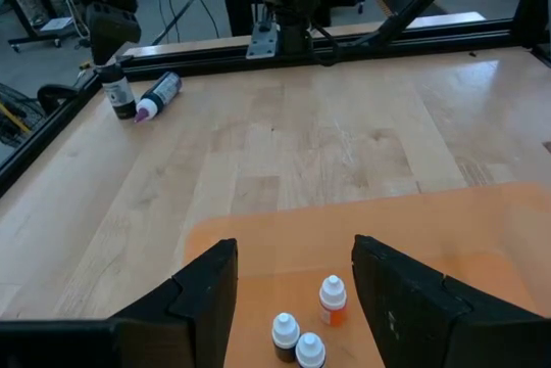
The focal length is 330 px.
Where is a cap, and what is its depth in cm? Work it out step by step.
Position in the image: (310, 348)
Opposite edges: (296, 350), (324, 350)
Size in pixels = 324 - 296 = 28 px
Actual size: about 1.7 cm
Distance = focal length * actual size / size in pixels = 330 * 1.7 / 28 = 20.0 cm
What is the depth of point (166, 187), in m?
0.380
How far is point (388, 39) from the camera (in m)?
0.540
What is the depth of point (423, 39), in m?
0.545
